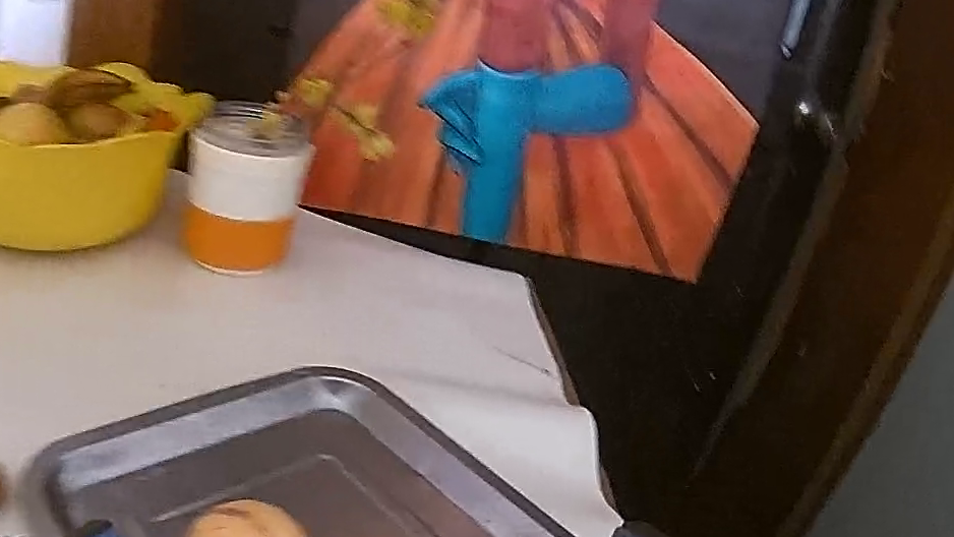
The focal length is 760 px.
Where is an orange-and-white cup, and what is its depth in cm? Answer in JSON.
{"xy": [249, 156], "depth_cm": 47.3}
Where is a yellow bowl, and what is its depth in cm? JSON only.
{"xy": [30, 197], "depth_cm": 43.8}
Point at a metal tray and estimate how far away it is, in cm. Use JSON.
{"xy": [329, 445], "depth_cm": 38.2}
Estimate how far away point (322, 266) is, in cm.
56.4
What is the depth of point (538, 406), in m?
0.445
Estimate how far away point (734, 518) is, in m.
0.981
